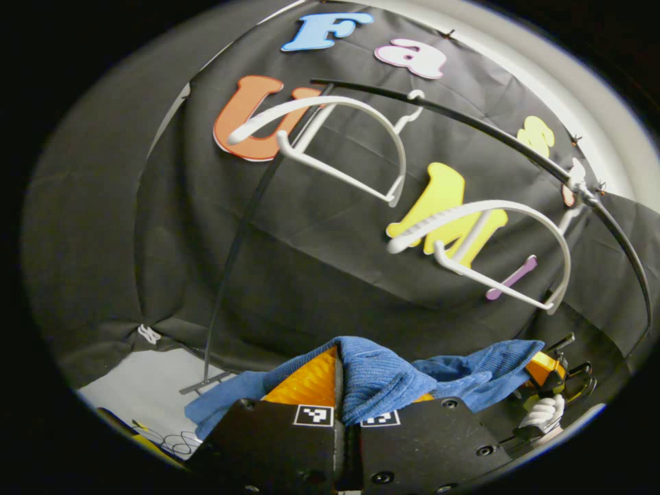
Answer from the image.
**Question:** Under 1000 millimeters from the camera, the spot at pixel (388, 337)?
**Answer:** Yes

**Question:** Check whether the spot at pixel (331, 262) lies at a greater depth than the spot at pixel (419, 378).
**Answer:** Yes

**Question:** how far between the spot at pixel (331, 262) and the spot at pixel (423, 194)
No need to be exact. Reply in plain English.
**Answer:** Around 344 millimeters, point to point.

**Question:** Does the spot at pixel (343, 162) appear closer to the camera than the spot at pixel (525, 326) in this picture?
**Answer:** Yes

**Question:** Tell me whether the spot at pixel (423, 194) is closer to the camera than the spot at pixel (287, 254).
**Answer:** Yes

